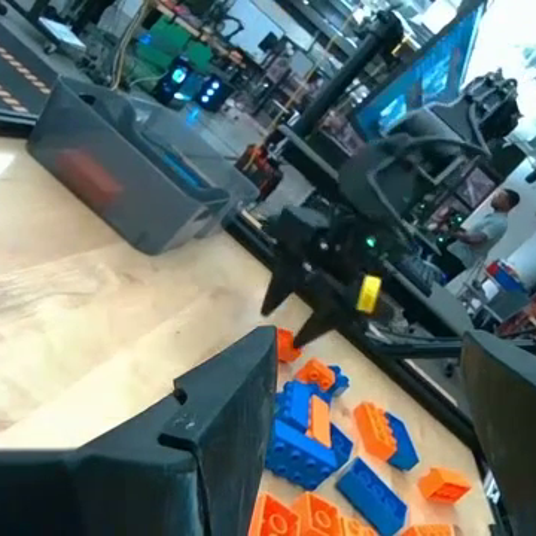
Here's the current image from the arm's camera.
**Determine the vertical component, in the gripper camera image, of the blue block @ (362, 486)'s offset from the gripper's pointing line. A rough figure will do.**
down: 265 mm

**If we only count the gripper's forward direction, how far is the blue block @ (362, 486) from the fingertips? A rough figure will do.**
238 mm

